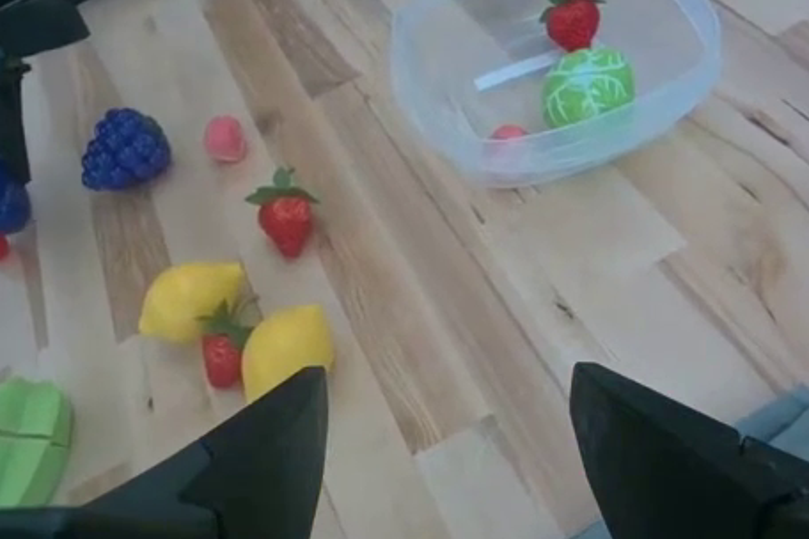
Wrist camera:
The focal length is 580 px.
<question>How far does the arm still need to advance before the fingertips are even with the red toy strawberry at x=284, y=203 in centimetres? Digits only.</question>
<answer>23.6</answer>
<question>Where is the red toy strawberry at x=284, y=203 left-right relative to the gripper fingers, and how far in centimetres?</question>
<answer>left 7.6</answer>
